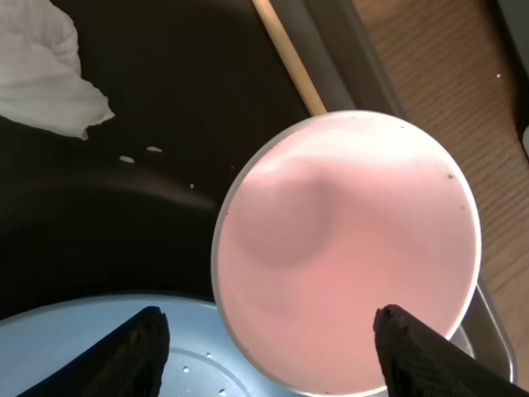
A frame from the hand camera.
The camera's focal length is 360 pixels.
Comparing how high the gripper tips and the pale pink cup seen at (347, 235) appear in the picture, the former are lower.
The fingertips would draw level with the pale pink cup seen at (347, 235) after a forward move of 0.062 m.
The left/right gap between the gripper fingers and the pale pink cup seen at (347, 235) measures 0.035 m to the right.
